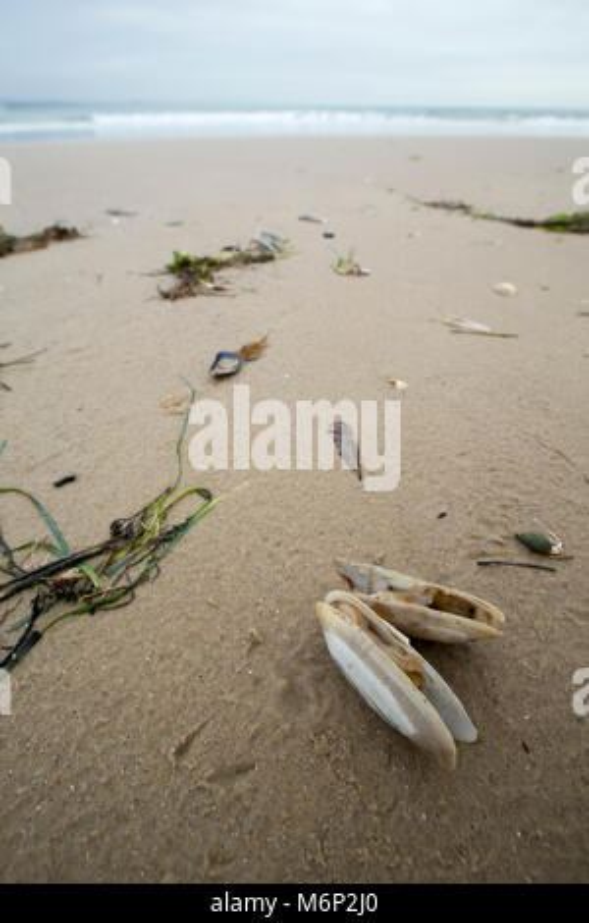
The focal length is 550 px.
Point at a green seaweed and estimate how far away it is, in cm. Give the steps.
Location: (216, 264)
Opposite edges: (160, 289), (283, 242)
Span in pixels = √((283 - 160)² + (289 - 242)²) = 132 px
True span ≈ 27.0 cm
Depth = focal length × true span / span in pixels = 550 × 27.0 / 132 = 112.5 cm
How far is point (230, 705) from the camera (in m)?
0.44
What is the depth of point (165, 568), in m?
0.54
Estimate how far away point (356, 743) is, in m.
0.42
